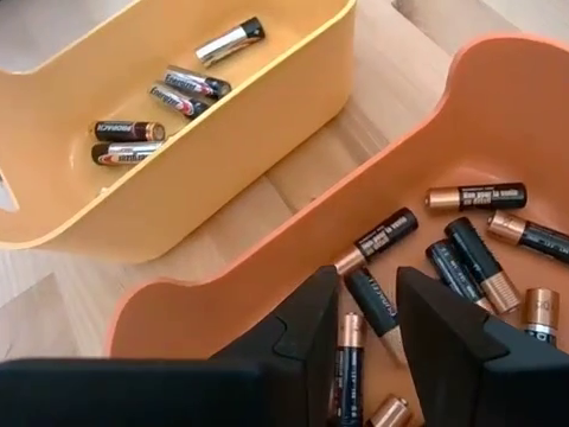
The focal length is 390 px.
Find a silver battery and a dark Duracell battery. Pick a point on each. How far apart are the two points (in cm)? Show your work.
Silver battery: at (248, 33), depth ~ 25.8 cm
Dark Duracell battery: at (512, 229), depth ~ 18.3 cm
Gap across the image ~ 19.4 cm
Depth gap = 25.8 - 18.3 = 7.5 cm
Total distance = sqrt(gap across the image**2 + depth gap**2) = sqrt(19.4**2 + 7.5**2) = 20.8 cm
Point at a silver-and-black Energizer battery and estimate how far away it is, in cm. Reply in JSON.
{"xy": [180, 101], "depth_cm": 24.3}
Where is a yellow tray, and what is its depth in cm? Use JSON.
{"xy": [27, 113], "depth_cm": 22.4}
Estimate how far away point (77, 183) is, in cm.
24.4
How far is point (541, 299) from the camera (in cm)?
17.1
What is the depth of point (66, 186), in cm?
23.5
